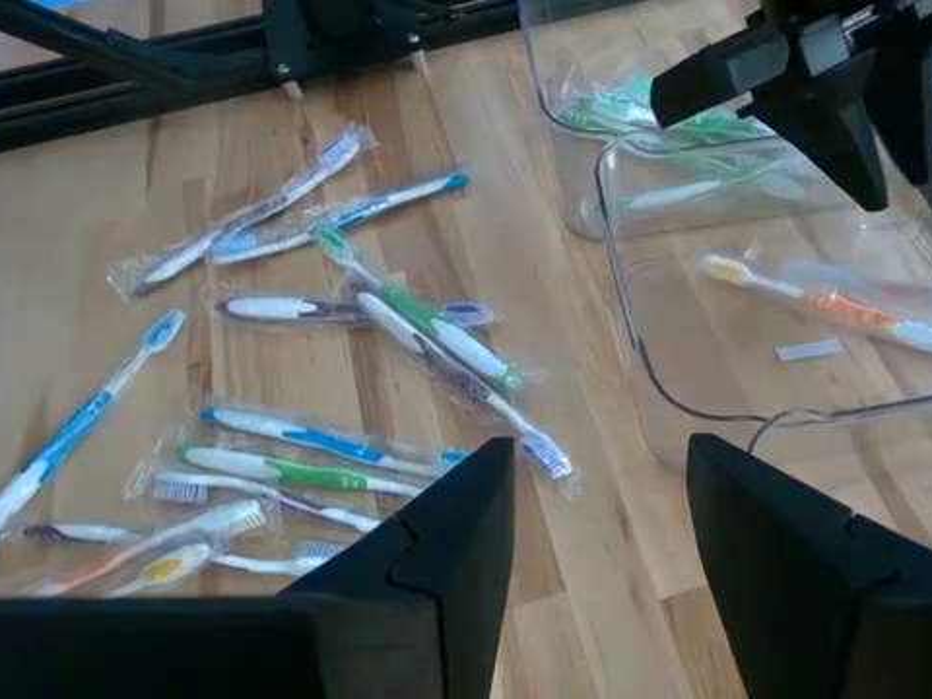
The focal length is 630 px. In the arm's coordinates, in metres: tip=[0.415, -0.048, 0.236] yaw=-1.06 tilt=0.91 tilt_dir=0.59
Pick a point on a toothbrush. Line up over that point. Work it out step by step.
Toothbrush: at (41, 466)
Spot straight below the gripper: (618, 634)
Gap right in the image ~ -0.331 m
Gap up in the image ~ 0.087 m
Image right, in the arm's axes = (cos(yaw), sin(yaw)) = (cos(-1.06), sin(-1.06)) = (0.489, -0.872)
Image up, in the arm's axes = (-sin(yaw), cos(yaw)) = (0.872, 0.489)
Move = gap right * image right + gap up * image up = -0.331 * (0.489, -0.872) + 0.087 * (0.872, 0.489) = (-0.086, 0.331) m
New position = tip + move = (0.415, -0.048) + (-0.086, 0.331) = (0.329, 0.283) m
Length of the move = sqrt((-0.086)**2 + 0.331**2) = 0.342 m
Lined up already (within 0.02 m)? 0.342 >= 0.02, so no
